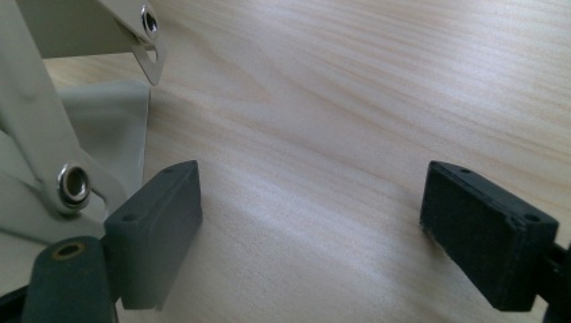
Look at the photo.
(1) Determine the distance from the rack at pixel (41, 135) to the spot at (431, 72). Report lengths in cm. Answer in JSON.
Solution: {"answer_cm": 15}
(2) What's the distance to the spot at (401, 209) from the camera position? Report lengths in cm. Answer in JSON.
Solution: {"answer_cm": 11}
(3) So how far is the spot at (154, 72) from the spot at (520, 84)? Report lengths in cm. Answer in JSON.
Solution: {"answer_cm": 16}
